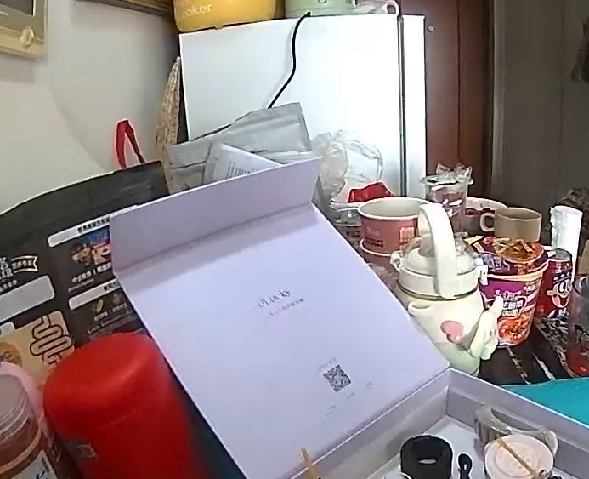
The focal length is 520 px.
Which is further off, point x=365, y=111 or point x=374, y=303?
Answer: point x=365, y=111
is point x=478, y=94 behind point x=469, y=433 depth-wise
True or false?
Answer: true
Is it point x=229, y=54 or point x=395, y=437 that's farther from the camera?
Answer: point x=229, y=54
distance from point x=469, y=433 to point x=229, y=54 (mm)? Roughly is fine.
Answer: 888 mm
